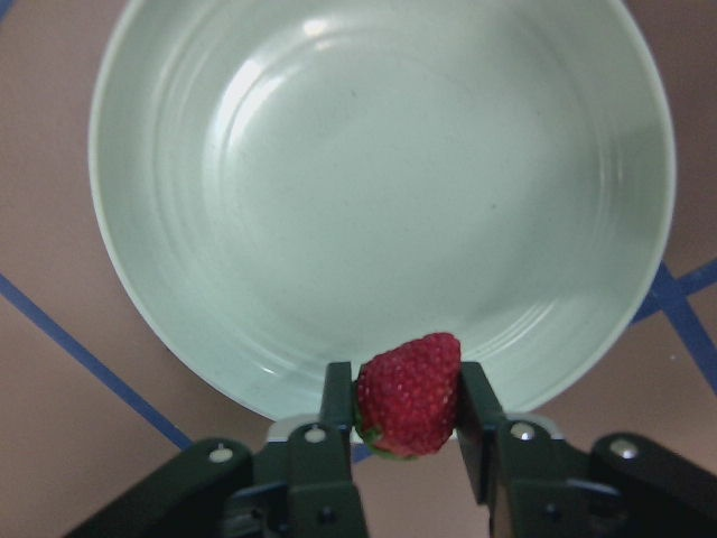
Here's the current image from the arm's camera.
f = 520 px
i need the depth for pixel x=566, y=221
Answer in a sentence.
Pixel x=566, y=221 is at a depth of 19.0 cm.

Give me the range from the camera to pixel x=635, y=484. Answer in a sentence.
Along the camera's viewing axis, pixel x=635, y=484 is 9.5 cm out.

Say the depth of pixel x=177, y=36. Answer in a sentence.
Along the camera's viewing axis, pixel x=177, y=36 is 17.7 cm out.

Not the pixel distance, the real one: how far is pixel x=635, y=484 from pixel x=182, y=432? Answer in a sentence.
The distance from pixel x=635, y=484 to pixel x=182, y=432 is 23.6 cm.

Which one is less deep in the scene, pixel x=75, y=159 or pixel x=182, y=432? Answer in a sentence.
Comparing pixel x=75, y=159 and pixel x=182, y=432, the smaller distance from the camera belongs to pixel x=75, y=159.

